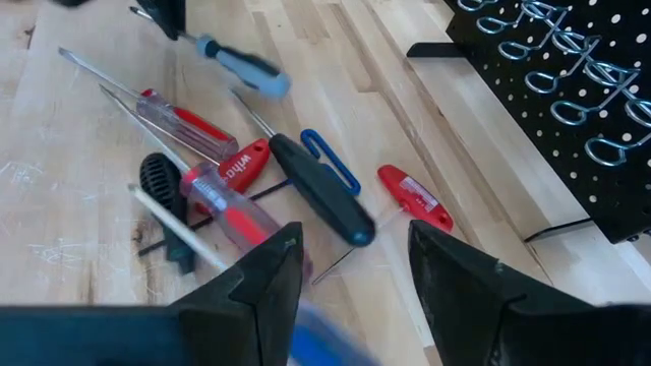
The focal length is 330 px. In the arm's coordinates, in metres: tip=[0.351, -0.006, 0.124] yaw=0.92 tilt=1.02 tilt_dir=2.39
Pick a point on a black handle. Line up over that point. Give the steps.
Black handle: at (336, 204)
Spot straight below the gripper: (310, 332)
Offset right in the image ≈ 0.012 m
Offset up in the image ≈ 0.075 m
Image right, in the arm's axes = (cos(yaw), sin(yaw)) = (cos(0.92), sin(0.92)) = (0.606, 0.796)
Image up, in the arm's axes = (-sin(yaw), cos(yaw)) = (-0.796, 0.606)
Move = offset right * image right + offset up * image up = 0.012 * (0.606, 0.796) + 0.075 * (-0.796, 0.606) = (-0.052, 0.055) m
New position = tip + move = (0.351, -0.006) + (-0.052, 0.055) = (0.299, 0.049) m
Length of the move = sqrt((-0.052)^2 + 0.055^2) = 0.076 m
Already lined up (within 0.02 m)? 0.076 >= 0.02, so no
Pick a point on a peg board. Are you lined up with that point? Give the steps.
Peg board: at (611, 189)
Spot straight below the gripper: (310, 332)
Offset right in the image ≈ 0.242 m
Offset up in the image ≈ 0.106 m
Image right, in the arm's axes = (cos(yaw), sin(yaw)) = (cos(0.92), sin(0.92)) = (0.606, 0.796)
Image up, in the arm's axes = (-sin(yaw), cos(yaw)) = (-0.796, 0.606)
Move = offset right * image right + offset up * image up = 0.242 * (0.606, 0.796) + 0.106 * (-0.796, 0.606) = (0.062, 0.257) m
New position = tip + move = (0.351, -0.006) + (0.062, 0.257) = (0.413, 0.251) m
Length of the move = sqrt(0.062^2 + 0.257^2) = 0.264 m
Lined up (within 0.02 m)? 0.264 >= 0.02, so no
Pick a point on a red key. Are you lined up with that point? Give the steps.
Red key: at (417, 201)
Spot straight below the gripper: (310, 332)
Offset right in the image ≈ 0.085 m
Offset up in the image ≈ 0.100 m
Image right, in the arm's axes = (cos(yaw), sin(yaw)) = (cos(0.92), sin(0.92)) = (0.606, 0.796)
Image up, in the arm's axes = (-sin(yaw), cos(yaw)) = (-0.796, 0.606)
Move = offset right * image right + offset up * image up = 0.085 * (0.606, 0.796) + 0.100 * (-0.796, 0.606) = (-0.028, 0.128) m
New position = tip + move = (0.351, -0.006) + (-0.028, 0.128) = (0.323, 0.122) m
Length of the move = sqrt((-0.028)^2 + 0.128^2) = 0.131 m
Lined up (within 0.02 m)? 0.131 >= 0.02, so no
